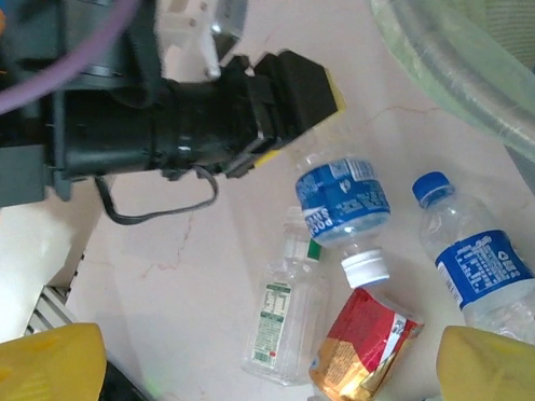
<question>If the red-and-gold labelled bottle at (371, 333) were nudged slightly to the left in the image, would the gap between it and the blue-labelled bottle at (498, 293) in the photo shrink?</question>
<answer>No.</answer>
<question>To get the blue-labelled bottle at (498, 293) more centred, should the arm rotate the camera a bit right?</question>
<answer>Yes.</answer>
<question>If only the gripper can be moved, which way, left or right, should it go in the camera image to line up with the blue cap at (431, 188)?</question>
<answer>Right.</answer>
